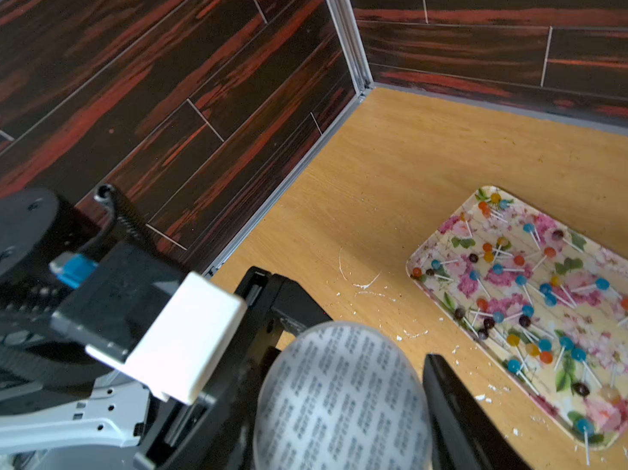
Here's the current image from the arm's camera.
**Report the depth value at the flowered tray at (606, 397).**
roughly 33 centimeters

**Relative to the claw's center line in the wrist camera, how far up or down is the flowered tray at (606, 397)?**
down 24 centimeters

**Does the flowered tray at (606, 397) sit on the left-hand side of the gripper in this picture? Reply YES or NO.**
NO

